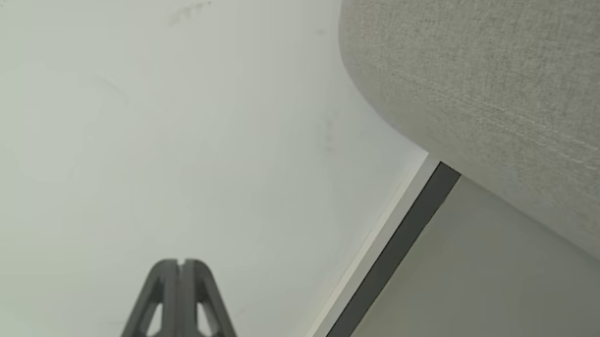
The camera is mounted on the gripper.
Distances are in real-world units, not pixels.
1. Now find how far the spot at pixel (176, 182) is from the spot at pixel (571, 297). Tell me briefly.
It comes to 44.8 cm.
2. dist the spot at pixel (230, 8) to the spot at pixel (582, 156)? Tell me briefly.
Close to 41.2 cm.
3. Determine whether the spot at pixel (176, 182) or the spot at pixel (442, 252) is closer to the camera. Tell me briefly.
The spot at pixel (176, 182), I think.
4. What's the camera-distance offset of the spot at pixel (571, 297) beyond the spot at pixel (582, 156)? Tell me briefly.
Close to 32.1 cm.
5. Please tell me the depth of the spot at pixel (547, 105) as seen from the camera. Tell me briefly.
Close to 23.6 cm.
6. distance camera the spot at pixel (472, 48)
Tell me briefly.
27.8 cm or so.
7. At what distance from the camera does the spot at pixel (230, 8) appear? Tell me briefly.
Depth: 54.7 cm.
